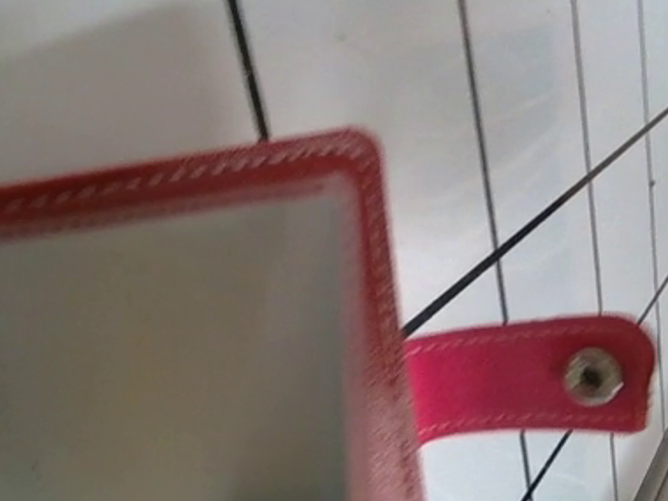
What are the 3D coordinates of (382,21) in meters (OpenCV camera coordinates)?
(0.013, -0.059, 0.187)

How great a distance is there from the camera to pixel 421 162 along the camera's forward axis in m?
0.203

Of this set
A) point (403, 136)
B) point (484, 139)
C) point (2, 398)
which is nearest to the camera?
point (2, 398)

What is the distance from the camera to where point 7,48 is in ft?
0.352

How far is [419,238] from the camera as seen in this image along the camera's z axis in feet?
0.665

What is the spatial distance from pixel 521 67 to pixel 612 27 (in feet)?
0.370

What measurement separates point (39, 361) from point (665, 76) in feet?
1.360

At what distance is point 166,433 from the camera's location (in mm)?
108

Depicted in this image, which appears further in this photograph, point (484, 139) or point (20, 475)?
point (484, 139)

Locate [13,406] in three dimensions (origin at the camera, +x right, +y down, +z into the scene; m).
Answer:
(-0.049, 0.024, 0.102)

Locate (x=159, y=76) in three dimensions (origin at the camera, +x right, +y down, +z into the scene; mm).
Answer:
(-32, -32, 130)

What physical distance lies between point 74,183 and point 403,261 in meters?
0.106

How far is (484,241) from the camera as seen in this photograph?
23.6cm

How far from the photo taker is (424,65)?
0.205 metres

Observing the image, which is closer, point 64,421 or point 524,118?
point 64,421

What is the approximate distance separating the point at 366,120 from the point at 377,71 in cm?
1.4

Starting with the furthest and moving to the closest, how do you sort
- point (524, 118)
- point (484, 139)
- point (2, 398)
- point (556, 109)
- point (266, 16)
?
point (556, 109) → point (524, 118) → point (484, 139) → point (266, 16) → point (2, 398)

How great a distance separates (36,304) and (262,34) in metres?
0.079

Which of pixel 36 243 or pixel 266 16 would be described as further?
pixel 266 16

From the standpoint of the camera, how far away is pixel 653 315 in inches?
16.34

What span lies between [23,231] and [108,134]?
2.7 cm

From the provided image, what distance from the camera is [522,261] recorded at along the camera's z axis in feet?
0.859

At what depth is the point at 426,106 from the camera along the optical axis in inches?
8.06
